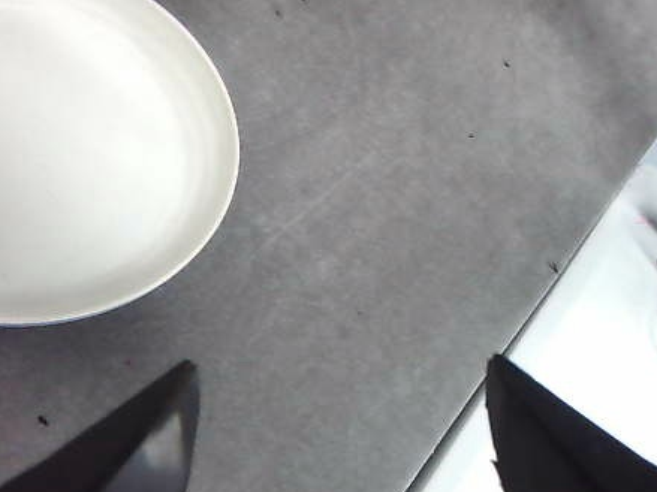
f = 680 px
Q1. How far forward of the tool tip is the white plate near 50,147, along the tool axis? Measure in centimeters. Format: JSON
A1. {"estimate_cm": 20.8}

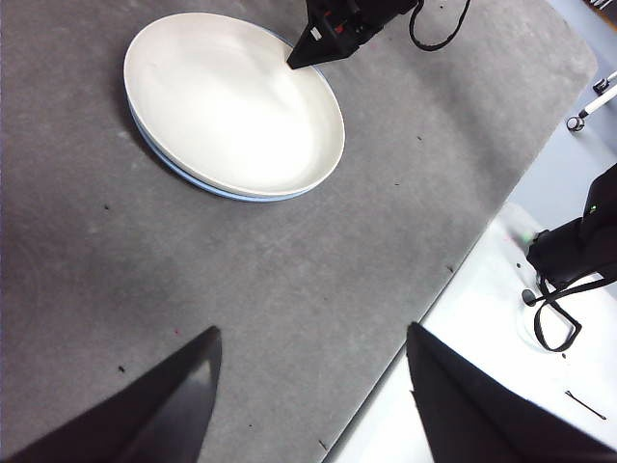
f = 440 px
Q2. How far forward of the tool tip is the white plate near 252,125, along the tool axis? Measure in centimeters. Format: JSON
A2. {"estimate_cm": 32.6}

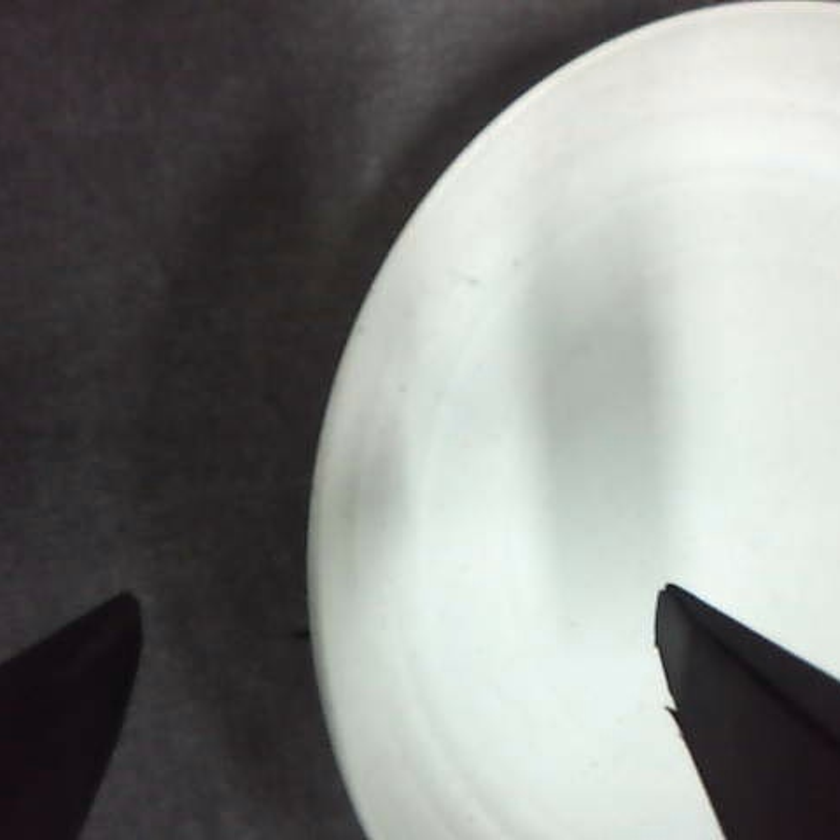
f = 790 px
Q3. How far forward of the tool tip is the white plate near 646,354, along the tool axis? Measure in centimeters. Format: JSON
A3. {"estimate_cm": 5.5}

